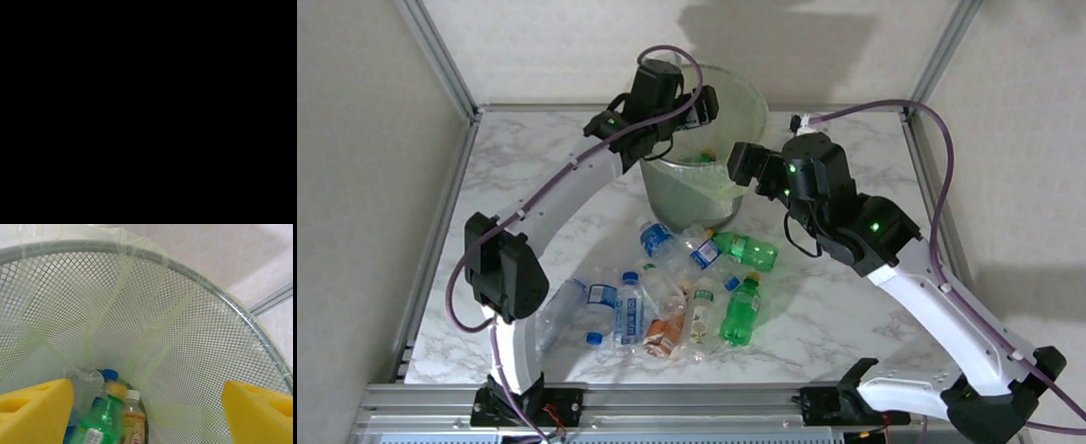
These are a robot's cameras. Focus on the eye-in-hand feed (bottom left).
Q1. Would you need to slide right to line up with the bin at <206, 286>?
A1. Yep.

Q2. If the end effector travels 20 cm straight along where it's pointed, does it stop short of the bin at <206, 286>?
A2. Nope.

